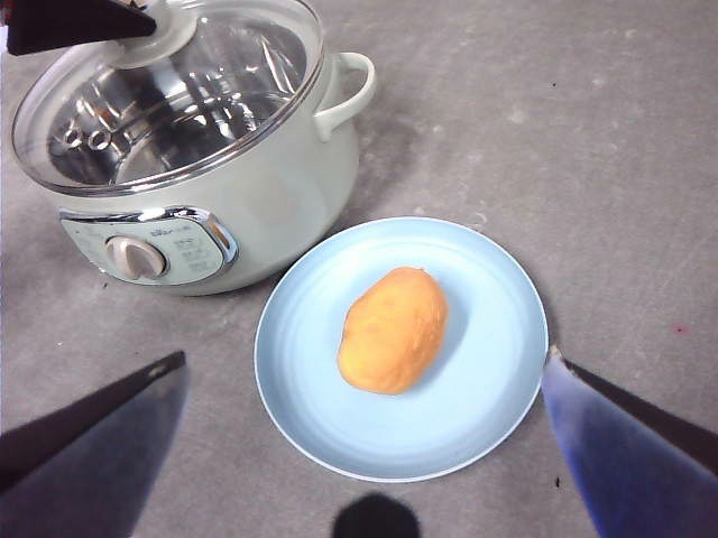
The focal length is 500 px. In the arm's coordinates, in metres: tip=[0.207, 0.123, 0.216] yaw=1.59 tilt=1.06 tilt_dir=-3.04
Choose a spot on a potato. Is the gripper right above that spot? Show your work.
Potato: pixel (395, 324)
Going straight down, the gripper lands at: (417, 535)
Gap right in the picture ~ -0.003 m
Gap up in the picture ~ 0.105 m
Picture right, in the arm's axes = (cos(yaw), sin(yaw)) = (cos(1.59), sin(1.59)) = (-0.019, 1.000)
Picture up, in the arm's axes = (-sin(yaw), cos(yaw)) = (-1.000, -0.019)
Move = gap right * picture right + gap up * picture up = -0.003 * (-0.019, 1.000) + 0.105 * (-1.000, -0.019) = (-0.105, -0.005) m
New position = tip + move = (0.207, 0.123) + (-0.105, -0.005) = (0.102, 0.118) m
Length of the move = sqrt((-0.105)**2 + (-0.005)**2) = 0.105 m
Lined up (within 0.02 m)? 0.105 >= 0.02, so no
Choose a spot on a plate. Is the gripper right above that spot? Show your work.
Plate: pixel (420, 434)
Going straight down, the gripper lands at: (417, 535)
Gap right in the picture ~ 0.005 m
Gap up in the picture ~ 0.057 m
Picture right, in the arm's axes = (cos(yaw), sin(yaw)) = (cos(1.59), sin(1.59)) = (-0.019, 1.000)
Picture up, in the arm's axes = (-sin(yaw), cos(yaw)) = (-1.000, -0.019)
Move = gap right * picture right + gap up * picture up = 0.005 * (-0.019, 1.000) + 0.057 * (-1.000, -0.019) = (-0.057, 0.004) m
New position = tip + move = (0.207, 0.123) + (-0.057, 0.004) = (0.150, 0.127) m
Length of the move = sqrt((-0.057)**2 + 0.004**2) = 0.057 m
Lined up (within 0.02 m)? 0.057 >= 0.02, so no
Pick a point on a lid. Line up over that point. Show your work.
Lid: pixel (128, 117)
Going straight down, the gripper lands at: (417, 535)
Gap right in the picture ~ -0.237 m
Gap up in the picture ~ 0.332 m
Picture right, in the arm's axes = (cos(yaw), sin(yaw)) = (cos(1.59), sin(1.59)) = (-0.019, 1.000)
Picture up, in the arm's axes = (-sin(yaw), cos(yaw)) = (-1.000, -0.019)
Move = gap right * picture right + gap up * picture up = -0.237 * (-0.019, 1.000) + 0.332 * (-1.000, -0.019) = (-0.327, -0.243) m
New position = tip + move = (0.207, 0.123) + (-0.327, -0.243) = (-0.120, -0.120) m
Length of the move = sqrt((-0.327)**2 + (-0.243)**2) = 0.407 m
Lined up already (within 0.02 m)? 0.407 >= 0.02, so no
